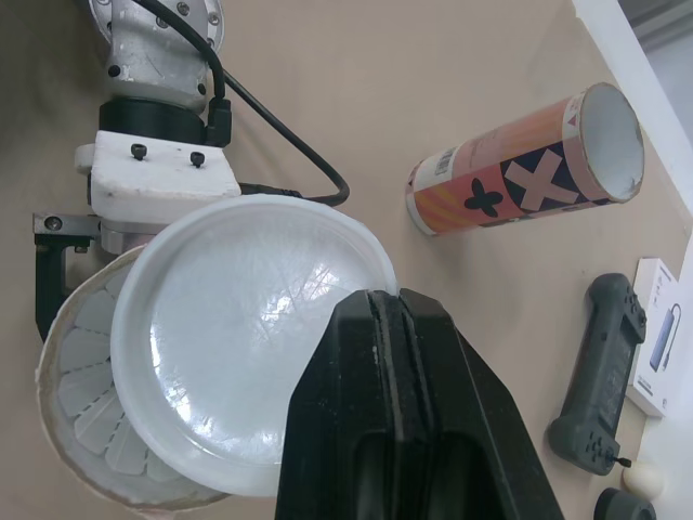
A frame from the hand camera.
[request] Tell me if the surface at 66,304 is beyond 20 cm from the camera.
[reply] Nope
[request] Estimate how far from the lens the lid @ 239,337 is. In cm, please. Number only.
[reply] 10.8
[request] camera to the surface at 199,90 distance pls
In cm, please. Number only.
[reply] 20.6
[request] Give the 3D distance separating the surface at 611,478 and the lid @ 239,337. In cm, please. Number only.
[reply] 57.2
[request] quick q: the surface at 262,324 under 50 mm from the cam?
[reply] Nope
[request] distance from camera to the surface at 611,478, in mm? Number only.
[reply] 500
